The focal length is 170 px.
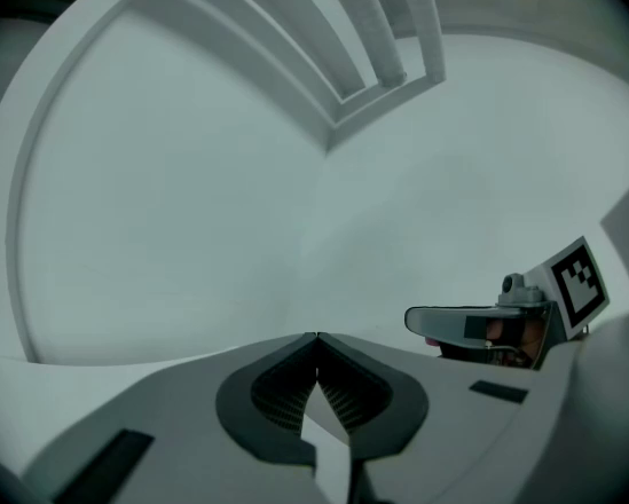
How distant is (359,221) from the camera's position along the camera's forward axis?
643mm

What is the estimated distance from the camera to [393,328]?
53.8 centimetres

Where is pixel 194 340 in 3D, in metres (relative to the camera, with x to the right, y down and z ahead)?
(-0.384, 0.288, 0.456)

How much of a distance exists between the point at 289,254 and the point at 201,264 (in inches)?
14.16

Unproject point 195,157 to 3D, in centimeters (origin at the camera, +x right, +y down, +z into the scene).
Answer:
(-30.4, -24.0, 35.4)

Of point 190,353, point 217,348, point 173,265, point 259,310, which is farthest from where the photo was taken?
point 259,310

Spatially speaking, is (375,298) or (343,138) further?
(343,138)

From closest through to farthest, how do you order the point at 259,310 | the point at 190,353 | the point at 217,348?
the point at 190,353 → the point at 217,348 → the point at 259,310

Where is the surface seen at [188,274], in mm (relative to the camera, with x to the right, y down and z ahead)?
(-349, 64, 416)

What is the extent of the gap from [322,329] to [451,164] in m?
0.79

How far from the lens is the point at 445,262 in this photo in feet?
1.54

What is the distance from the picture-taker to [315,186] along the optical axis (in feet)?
2.48

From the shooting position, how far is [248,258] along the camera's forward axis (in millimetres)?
567

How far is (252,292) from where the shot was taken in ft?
2.02

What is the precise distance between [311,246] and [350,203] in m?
0.25

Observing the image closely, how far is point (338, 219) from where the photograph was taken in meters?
0.69

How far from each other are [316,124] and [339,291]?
729mm

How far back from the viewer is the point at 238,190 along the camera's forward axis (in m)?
0.48

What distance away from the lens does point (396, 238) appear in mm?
561

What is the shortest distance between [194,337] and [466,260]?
2.903 feet

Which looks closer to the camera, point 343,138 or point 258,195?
point 258,195

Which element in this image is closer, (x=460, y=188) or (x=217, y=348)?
(x=460, y=188)

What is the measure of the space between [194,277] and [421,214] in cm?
73.3
